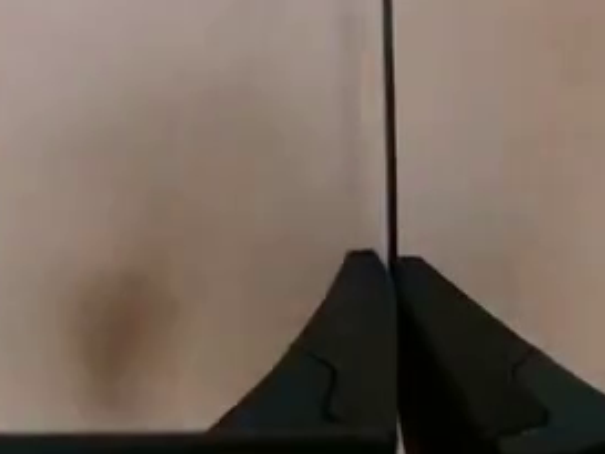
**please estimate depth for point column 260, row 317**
approximately 0.115 m

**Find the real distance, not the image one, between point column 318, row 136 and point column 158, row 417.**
approximately 0.050 m

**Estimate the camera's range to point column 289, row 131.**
approximately 0.113 m

